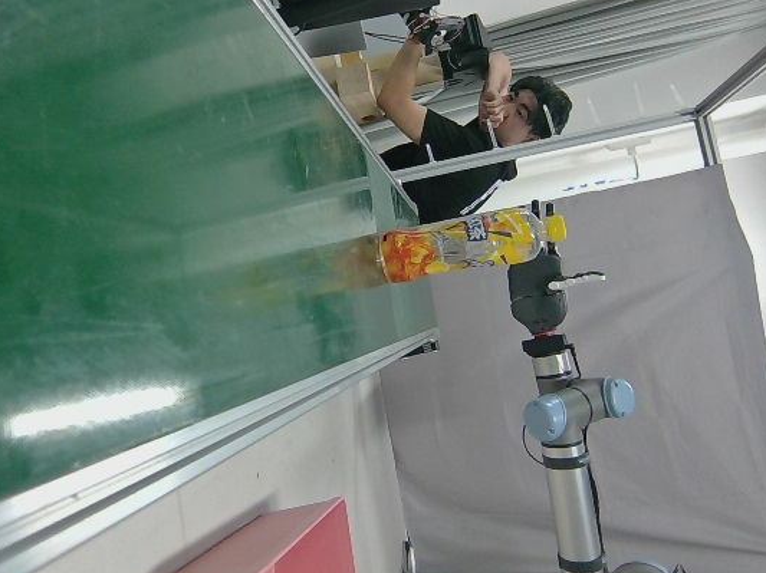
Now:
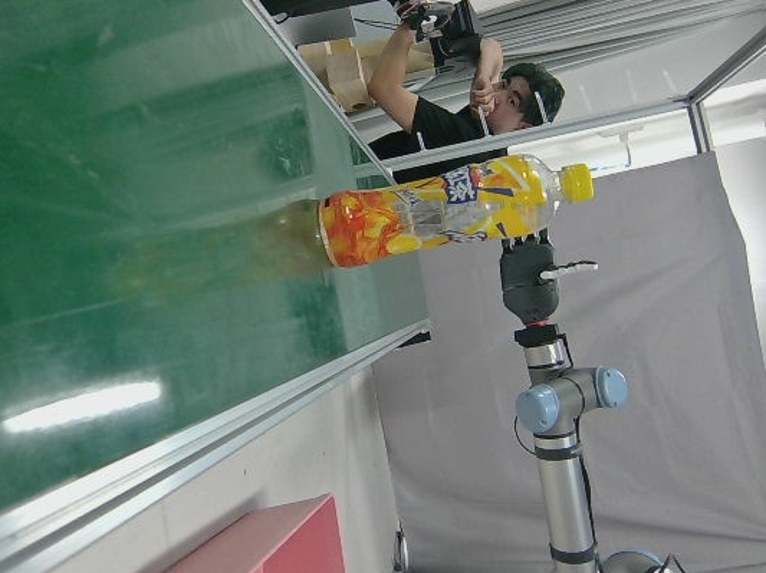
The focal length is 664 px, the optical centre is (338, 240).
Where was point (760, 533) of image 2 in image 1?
out of view
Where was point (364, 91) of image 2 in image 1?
[373, 103]
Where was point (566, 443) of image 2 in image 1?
[574, 452]
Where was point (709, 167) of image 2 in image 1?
[716, 180]
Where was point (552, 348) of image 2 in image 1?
[560, 358]
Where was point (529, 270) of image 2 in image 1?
[538, 281]
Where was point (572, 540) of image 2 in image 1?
[580, 550]
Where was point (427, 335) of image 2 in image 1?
[435, 344]
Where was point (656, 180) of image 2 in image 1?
[663, 192]
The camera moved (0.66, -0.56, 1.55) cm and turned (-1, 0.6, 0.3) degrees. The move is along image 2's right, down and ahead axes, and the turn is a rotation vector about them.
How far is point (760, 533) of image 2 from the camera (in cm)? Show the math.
Same point in image 1: out of view, so can't triangulate
Depth ~ 150.4 cm
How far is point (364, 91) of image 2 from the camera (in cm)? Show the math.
Same point in image 1: (373, 103)
Lens distortion: small
With the camera's turn undone = (373, 103) rotated by (1, -0.6, -0.3) degrees = (365, 91)
Parallax in x = 365 - 364 = 1 px, too small to triangulate
Depth ~ 198.0 cm
